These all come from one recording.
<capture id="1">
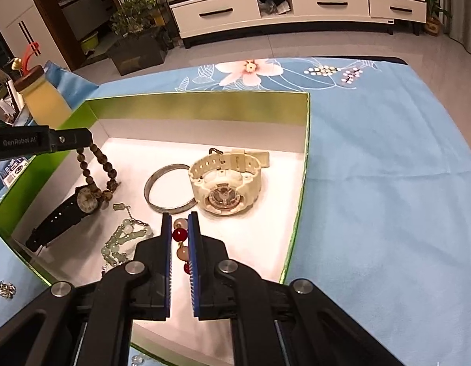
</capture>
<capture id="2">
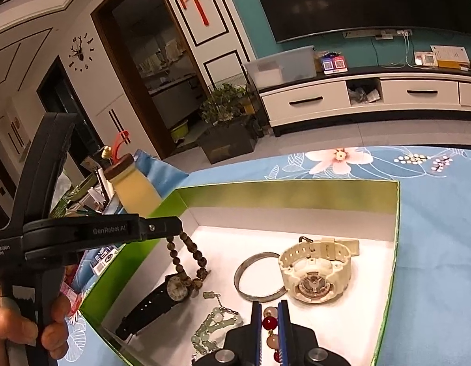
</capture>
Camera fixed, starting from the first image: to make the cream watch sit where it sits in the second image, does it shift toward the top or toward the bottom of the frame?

Toward the bottom

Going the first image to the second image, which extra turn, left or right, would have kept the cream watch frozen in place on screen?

Right

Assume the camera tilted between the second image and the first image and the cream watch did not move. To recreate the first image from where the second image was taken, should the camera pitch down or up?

Down

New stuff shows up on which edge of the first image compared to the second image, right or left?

Right

